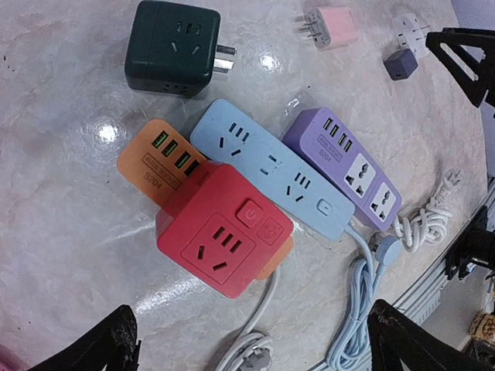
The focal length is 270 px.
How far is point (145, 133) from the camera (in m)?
0.178
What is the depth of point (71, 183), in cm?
18.9
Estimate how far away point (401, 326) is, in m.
0.070
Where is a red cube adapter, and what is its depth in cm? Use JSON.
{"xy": [220, 229], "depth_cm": 14.4}
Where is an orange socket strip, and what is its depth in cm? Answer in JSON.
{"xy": [158, 160], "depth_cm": 18.4}
